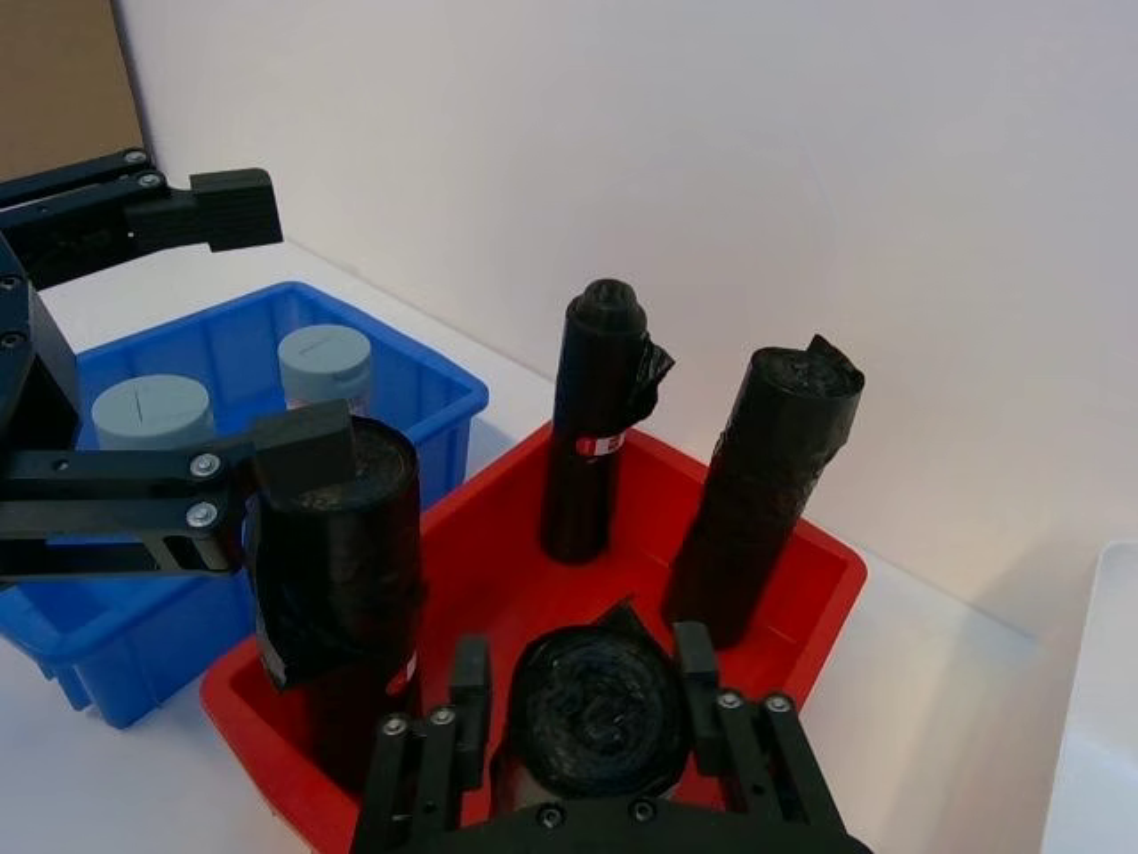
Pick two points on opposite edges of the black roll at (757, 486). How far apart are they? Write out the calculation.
Real size ≈ 4.3 cm
Edge pixels: (709, 468), (803, 505)
Apparent size = √((803 - 709)² + (505 - 468)²) = 101 px
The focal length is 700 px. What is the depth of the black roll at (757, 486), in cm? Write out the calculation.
Depth = focal length × real size / apparent size = 700 × 4.3 / 101 = 29.8 cm
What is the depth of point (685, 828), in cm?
10.2
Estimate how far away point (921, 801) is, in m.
0.32
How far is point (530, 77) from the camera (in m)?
0.43
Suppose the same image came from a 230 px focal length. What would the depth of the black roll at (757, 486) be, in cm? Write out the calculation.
Depth = focal length × real size / apparent size = 230 × 4.3 / 101 = 9.8 cm
